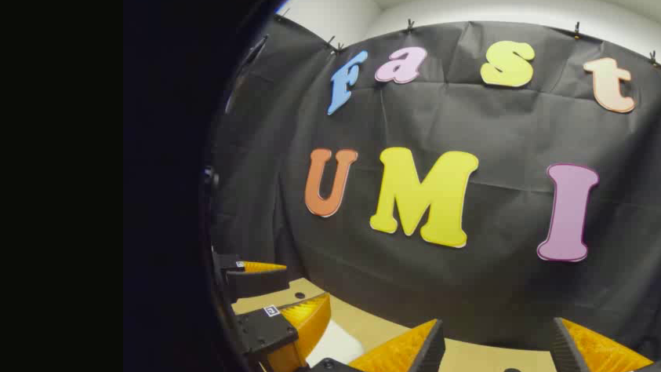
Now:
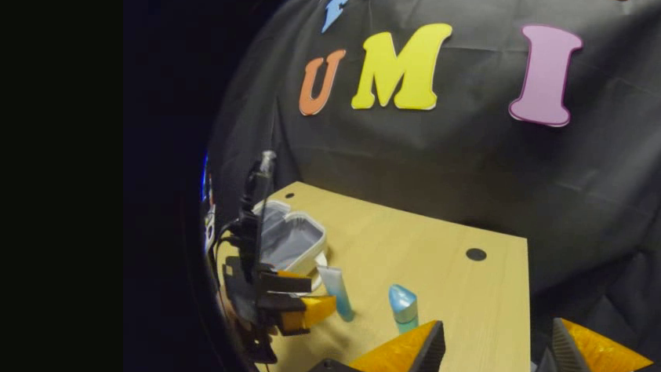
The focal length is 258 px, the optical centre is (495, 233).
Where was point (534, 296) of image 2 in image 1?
out of view
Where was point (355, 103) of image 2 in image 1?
[374, 223]
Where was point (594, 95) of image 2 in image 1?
[606, 222]
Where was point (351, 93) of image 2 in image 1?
[369, 210]
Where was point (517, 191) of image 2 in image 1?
[540, 315]
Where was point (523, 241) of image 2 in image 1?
[547, 354]
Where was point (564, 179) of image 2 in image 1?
[582, 300]
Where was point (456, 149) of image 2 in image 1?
[484, 280]
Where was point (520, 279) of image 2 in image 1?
out of view
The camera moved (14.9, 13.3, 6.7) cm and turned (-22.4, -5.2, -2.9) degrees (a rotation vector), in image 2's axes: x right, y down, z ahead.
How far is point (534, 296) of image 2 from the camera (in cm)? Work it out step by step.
Match in image 1: out of view, so can't triangulate
Depth: about 99.4 cm
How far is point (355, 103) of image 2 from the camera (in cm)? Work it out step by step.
Match in image 1: (374, 223)
Lens distortion: too large to triangulate
Depth: about 65.1 cm
